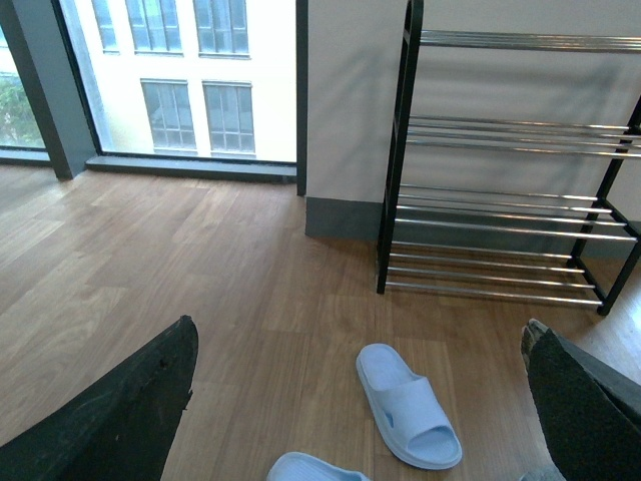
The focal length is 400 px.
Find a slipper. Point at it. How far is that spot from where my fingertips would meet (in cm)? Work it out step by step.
Where the fingertips would meet: at (354, 329), depth: about 10.2 cm
Slipper: at (405, 405), depth: about 60.3 cm
Ahead = object depth - fingertip depth = 60.3 - 10.2 = 50.1 cm
Right of the fingertips: about 12.1 cm
Down from the fingertips: about 22.1 cm
Distance = sqrt(ahead^2 + right^2 + down^2) = sqrt(50.1^2 + 12.1^2 + 22.1^2) = 56.1 cm
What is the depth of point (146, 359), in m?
0.080
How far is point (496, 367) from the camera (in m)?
0.712
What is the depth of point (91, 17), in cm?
165.2
